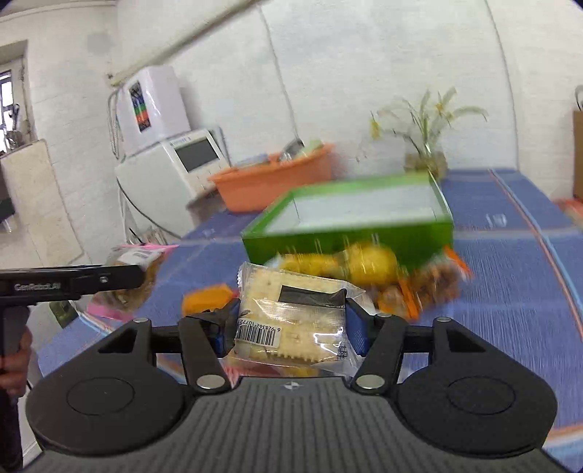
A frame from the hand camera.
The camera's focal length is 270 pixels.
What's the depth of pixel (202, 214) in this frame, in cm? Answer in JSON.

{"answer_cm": 90.8}

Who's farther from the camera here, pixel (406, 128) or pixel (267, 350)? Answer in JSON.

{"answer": "pixel (406, 128)"}

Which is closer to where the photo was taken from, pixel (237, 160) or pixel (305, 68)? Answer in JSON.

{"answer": "pixel (305, 68)"}

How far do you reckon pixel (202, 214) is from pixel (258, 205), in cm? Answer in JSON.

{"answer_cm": 31.2}

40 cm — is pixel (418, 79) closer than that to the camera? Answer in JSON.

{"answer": false}

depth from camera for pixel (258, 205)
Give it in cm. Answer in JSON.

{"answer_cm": 69.3}

